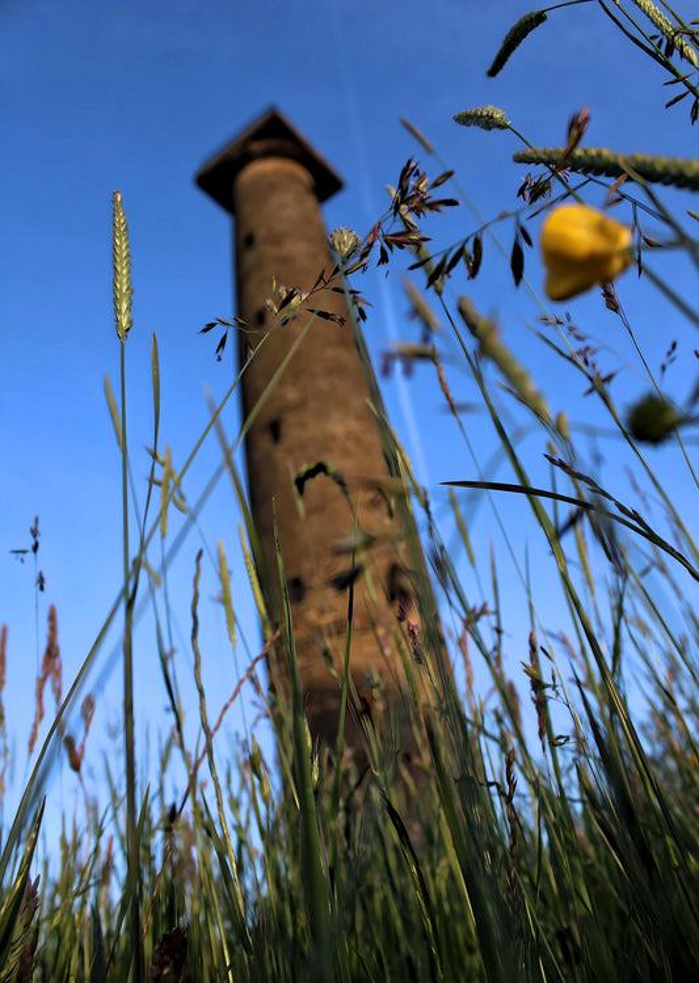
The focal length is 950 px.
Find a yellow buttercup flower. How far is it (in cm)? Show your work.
Pixel: (582, 249)
Opposite edges: (546, 283), (618, 222)
Size in pixels = sqrt((618 - 546)^2 + (283 - 222)^2) = 94 px
True size: about 2.1 cm
Depth = focal length * true size / size in pixels = 950 * 2.1 / 94 = 21.2 cm
